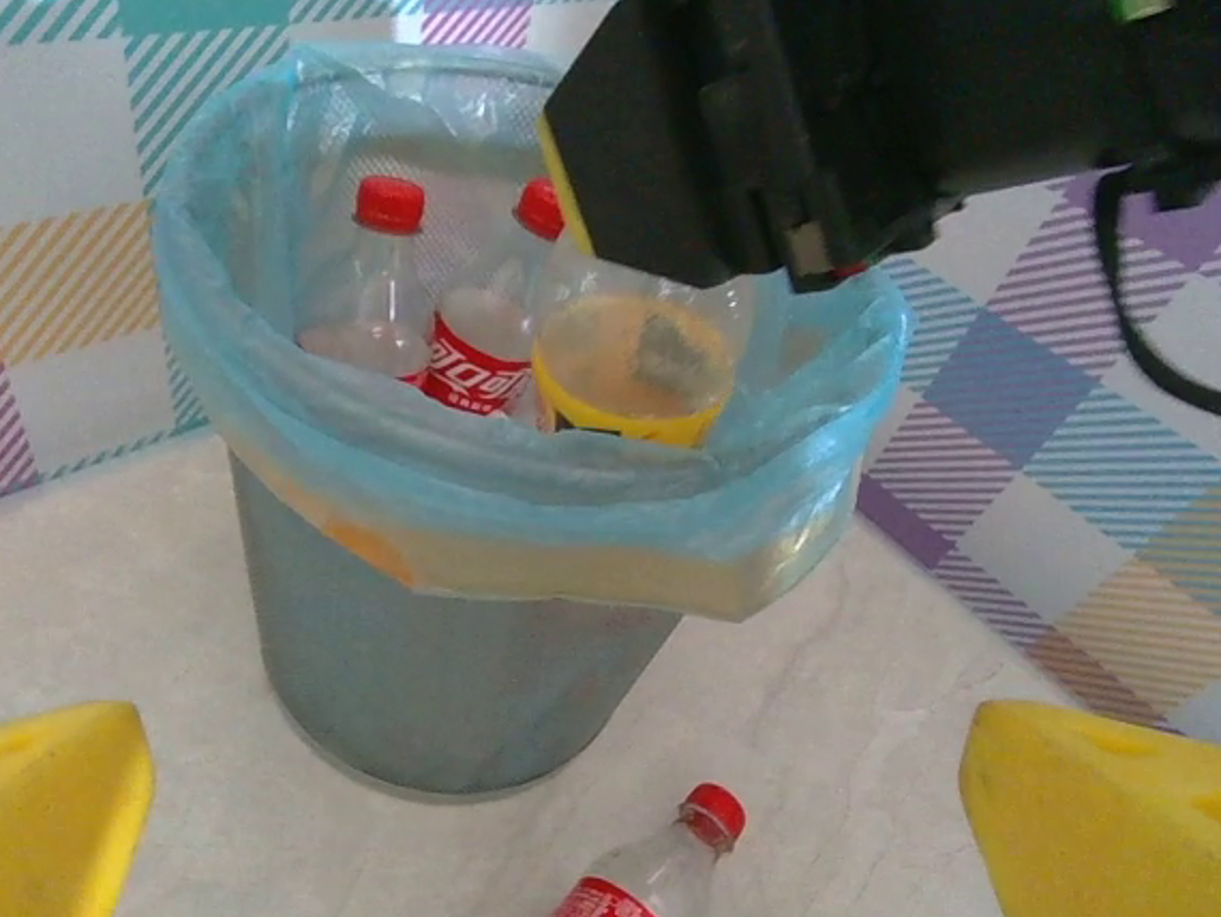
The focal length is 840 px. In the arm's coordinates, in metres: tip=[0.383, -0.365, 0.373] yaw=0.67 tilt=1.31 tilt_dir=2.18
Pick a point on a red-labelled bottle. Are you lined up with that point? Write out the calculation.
Red-labelled bottle: at (650, 888)
Going straight down, the gripper lands: below the image
Error right in the image ≈ 0.109 m
Error up in the image ≈ 0.095 m
Image right, in the arm's axes = (cos(yaw), sin(yaw)) = (cos(0.67), sin(0.67)) = (0.784, 0.621)
Image up, in the arm's axes = (-sin(yaw), cos(yaw)) = (-0.621, 0.784)
Move = error right · image right + error up · image up = 0.109 · (0.784, 0.621) + 0.095 · (-0.621, 0.784) = (0.026, 0.142) m
Target = tip + move = (0.383, -0.365) + (0.026, 0.142) = (0.409, -0.223) m
Length of the move = √(0.026² + 0.142²) = 0.144 m
Lined up (within 0.02 m)? 0.144 ≥ 0.02, so no
